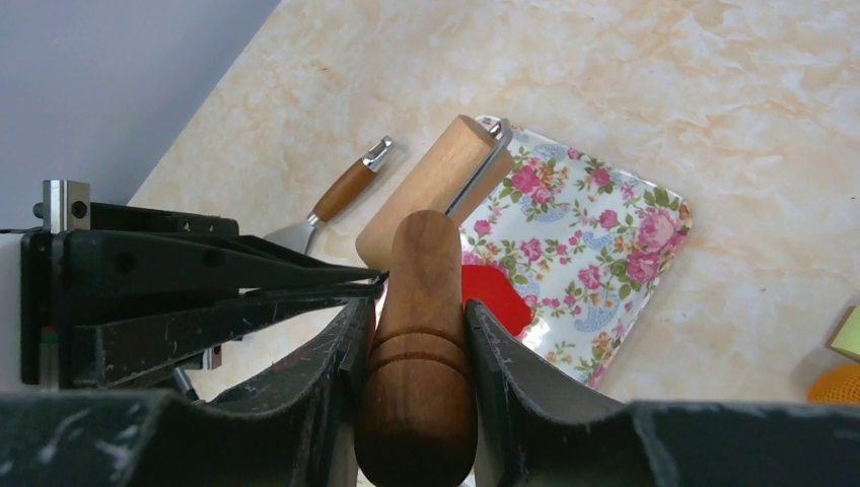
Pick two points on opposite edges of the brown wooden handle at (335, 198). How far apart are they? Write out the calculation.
True span: about 7.5 cm
Endpoints: (318, 216), (368, 167)
Span in the image = sqrt((368 - 318)^2 + (216 - 167)^2) = 70 px
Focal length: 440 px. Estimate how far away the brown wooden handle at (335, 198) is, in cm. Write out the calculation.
Depth = focal length * true span / span in the image = 440 * 7.5 / 70 = 47.1 cm
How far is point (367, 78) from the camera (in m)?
0.499
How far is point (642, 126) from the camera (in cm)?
36.9
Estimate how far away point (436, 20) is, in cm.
47.7
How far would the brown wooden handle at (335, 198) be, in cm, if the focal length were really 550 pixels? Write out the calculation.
Depth = focal length * true span / span in the image = 550 * 7.5 / 70 = 58.9 cm
